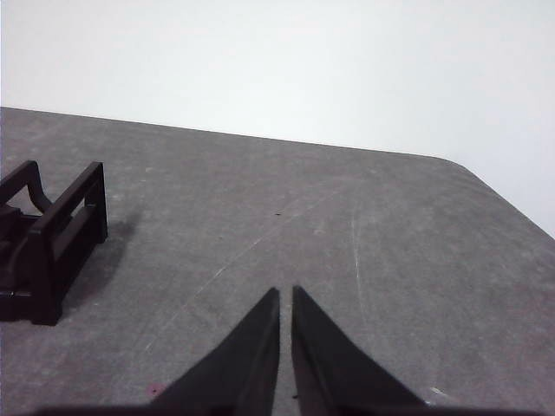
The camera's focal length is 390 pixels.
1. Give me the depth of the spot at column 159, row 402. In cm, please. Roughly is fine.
7
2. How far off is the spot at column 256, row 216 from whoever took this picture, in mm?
459
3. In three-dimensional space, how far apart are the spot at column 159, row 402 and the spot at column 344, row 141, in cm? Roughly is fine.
70
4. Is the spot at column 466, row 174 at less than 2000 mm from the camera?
Yes
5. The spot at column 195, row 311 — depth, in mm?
309
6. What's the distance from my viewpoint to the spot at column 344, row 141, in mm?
737
